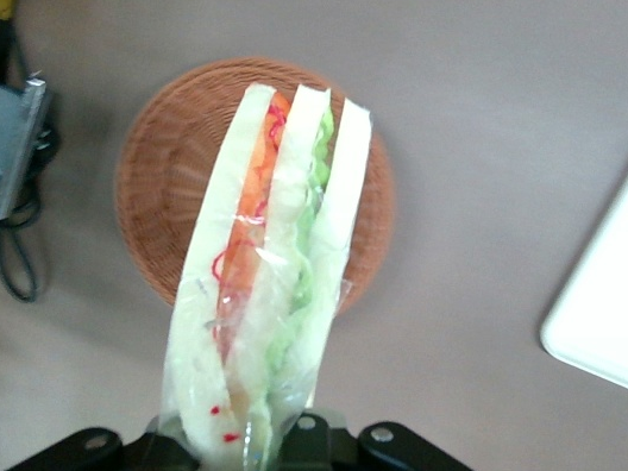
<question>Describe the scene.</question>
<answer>A plastic-wrapped sandwich with white bread, orange-red filling and green lettuce is held at the bottom of the view by a black gripper. Behind it, a round brown woven basket sits on a plain grey surface. A white object with a rounded corner is at the right edge, and a metallic object with dark cables is at the left.</answer>
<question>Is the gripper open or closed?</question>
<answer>Closed around a wrapped sandwich</answer>
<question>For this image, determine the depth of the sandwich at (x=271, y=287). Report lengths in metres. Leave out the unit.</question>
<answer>0.142</answer>
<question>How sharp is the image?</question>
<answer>Slightly soft and grainy</answer>
